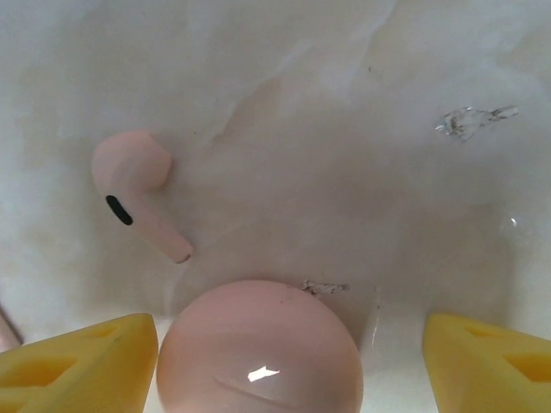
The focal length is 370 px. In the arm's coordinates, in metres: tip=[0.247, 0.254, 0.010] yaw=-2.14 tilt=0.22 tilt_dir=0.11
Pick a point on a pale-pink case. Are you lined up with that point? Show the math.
Pale-pink case: at (261, 330)
Going straight down, the gripper lands at: (290, 331)
Gap right in the image ≈ -0.005 m
Gap up in the image ≈ 0.008 m
Image right, in the arm's axes = (cos(yaw), sin(yaw)) = (cos(-2.14), sin(-2.14)) = (-0.539, -0.842)
Image up, in the arm's axes = (-sin(yaw), cos(yaw)) = (0.842, -0.539)
Move = gap right × image right + gap up × image up = -0.005 × (-0.539, -0.842) + 0.008 × (0.842, -0.539) = (0.009, 0.000) m
Goal = tip + move = (0.247, 0.254) + (0.009, 0.000) = (0.256, 0.254) m
Length of the move = √(0.009² + 0.000²) = 0.009 m
Lined up (within 0.02 m)? 0.009 < 0.02, so yes
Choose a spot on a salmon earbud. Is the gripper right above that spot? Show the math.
Salmon earbud: at (134, 194)
Going straight down, the gripper lands at: (290, 331)
Gap right in the image ≈ -0.033 m
Gap up in the image ≈ 0.038 m
Image right, in the arm's axes = (cos(yaw), sin(yaw)) = (cos(-2.14), sin(-2.14)) = (-0.539, -0.842)
Image up, in the arm's axes = (-sin(yaw), cos(yaw)) = (0.842, -0.539)
Move = gap right × image right + gap up × image up = -0.033 × (-0.539, -0.842) + 0.038 × (0.842, -0.539) = (0.050, 0.007) m
Goal = tip + move = (0.247, 0.254) + (0.050, 0.007) = (0.297, 0.261) m
Length of the move = √(0.050² + 0.007²) = 0.050 m
Lined up (within 0.02 m)? 0.050 ≥ 0.02, so no
